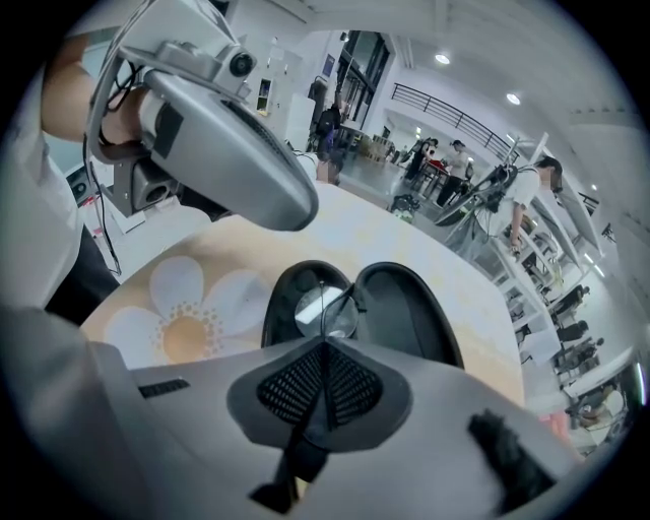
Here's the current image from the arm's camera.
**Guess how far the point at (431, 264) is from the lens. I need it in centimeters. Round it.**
25

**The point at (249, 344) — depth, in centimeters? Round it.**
11

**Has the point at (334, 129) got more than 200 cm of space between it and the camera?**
yes

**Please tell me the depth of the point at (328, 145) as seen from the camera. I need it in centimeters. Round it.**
270

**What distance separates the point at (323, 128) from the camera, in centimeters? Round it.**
238

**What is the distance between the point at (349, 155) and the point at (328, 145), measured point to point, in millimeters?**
1295

